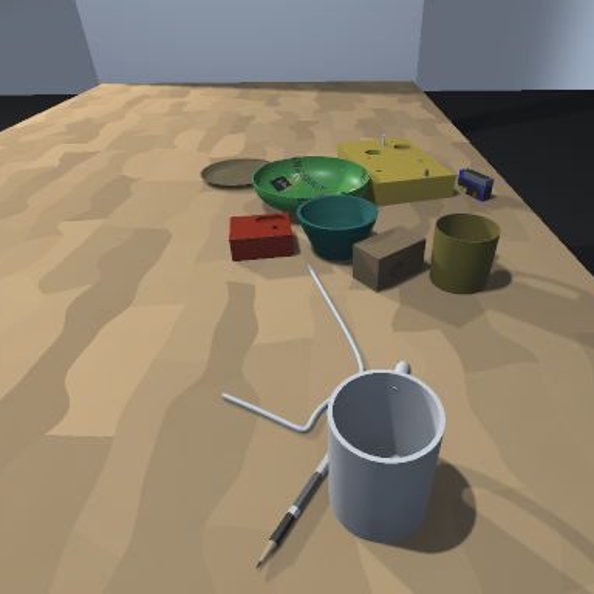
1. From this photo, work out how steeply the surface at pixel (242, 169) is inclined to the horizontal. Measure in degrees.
Approx. 3°.
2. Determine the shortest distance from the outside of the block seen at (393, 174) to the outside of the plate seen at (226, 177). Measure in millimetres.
Approx. 123 mm.
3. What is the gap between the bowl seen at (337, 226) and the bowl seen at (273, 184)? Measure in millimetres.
Approx. 13 mm.
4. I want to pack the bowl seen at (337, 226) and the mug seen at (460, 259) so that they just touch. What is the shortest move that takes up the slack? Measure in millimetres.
Approx. 74 mm.
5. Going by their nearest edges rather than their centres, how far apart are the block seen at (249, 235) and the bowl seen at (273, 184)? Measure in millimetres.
Approx. 14 mm.
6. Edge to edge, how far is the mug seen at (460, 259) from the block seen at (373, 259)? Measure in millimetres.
Approx. 9 mm.
